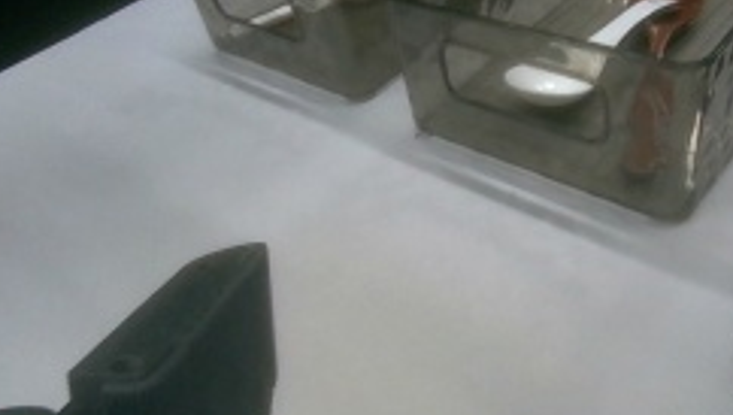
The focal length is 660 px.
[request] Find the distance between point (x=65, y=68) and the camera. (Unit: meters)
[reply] Its depth is about 0.499 m.
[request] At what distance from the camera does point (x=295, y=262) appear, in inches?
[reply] Maybe 11.7 in.
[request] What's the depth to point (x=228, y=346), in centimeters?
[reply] I'd estimate 8.1 cm.
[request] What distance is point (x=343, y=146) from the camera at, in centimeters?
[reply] The depth is 35.4 cm.
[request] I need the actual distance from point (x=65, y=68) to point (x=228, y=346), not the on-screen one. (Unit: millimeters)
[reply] That's roughly 475 mm.
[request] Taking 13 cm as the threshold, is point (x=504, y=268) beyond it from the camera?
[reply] Yes.
